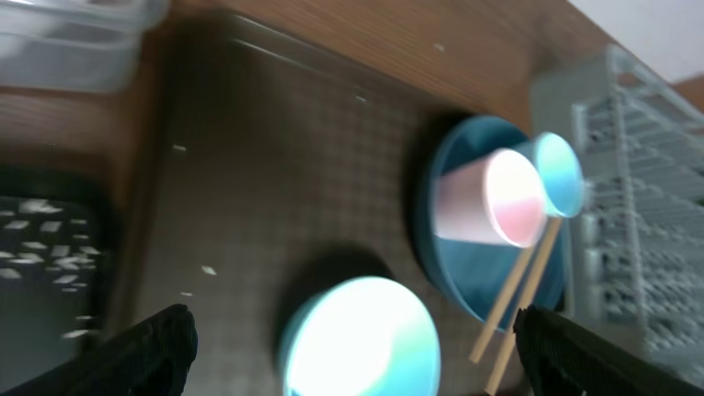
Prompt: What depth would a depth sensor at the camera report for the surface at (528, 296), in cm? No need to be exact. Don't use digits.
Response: Thirty-two centimetres

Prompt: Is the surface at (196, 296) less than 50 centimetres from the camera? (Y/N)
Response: Y

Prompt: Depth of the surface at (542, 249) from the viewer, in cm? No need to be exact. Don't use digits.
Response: Thirty-five centimetres

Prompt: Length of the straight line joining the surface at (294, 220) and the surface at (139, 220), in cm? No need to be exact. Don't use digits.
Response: Ten centimetres

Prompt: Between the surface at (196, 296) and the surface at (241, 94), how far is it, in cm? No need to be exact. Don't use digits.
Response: Fifteen centimetres

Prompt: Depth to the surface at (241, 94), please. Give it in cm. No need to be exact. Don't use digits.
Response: Twenty-six centimetres

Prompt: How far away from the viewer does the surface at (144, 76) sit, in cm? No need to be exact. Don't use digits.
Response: Twenty-three centimetres

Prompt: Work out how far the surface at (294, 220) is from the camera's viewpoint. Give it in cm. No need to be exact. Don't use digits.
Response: Twenty-seven centimetres

